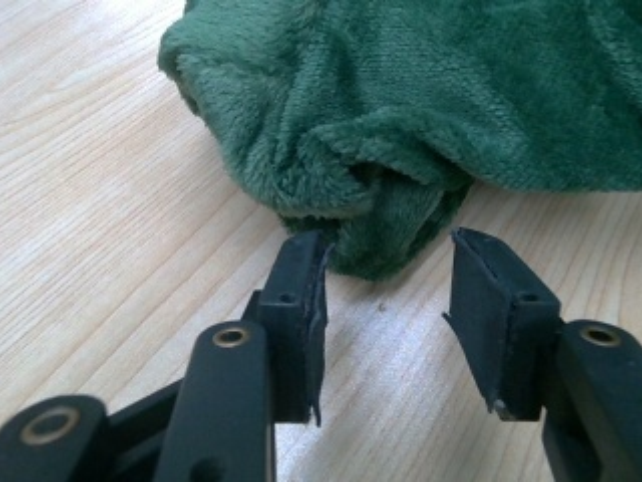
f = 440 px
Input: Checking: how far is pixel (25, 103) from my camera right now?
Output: 187 mm
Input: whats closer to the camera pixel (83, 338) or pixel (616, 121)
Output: Pixel (616, 121)
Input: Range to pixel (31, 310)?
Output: 144 mm
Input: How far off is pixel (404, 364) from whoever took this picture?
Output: 122 mm
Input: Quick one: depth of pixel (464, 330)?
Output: 92 mm
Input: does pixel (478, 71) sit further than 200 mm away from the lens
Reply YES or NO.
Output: NO
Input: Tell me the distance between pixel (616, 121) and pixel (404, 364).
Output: 80 mm
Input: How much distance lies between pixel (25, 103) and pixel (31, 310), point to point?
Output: 96 mm
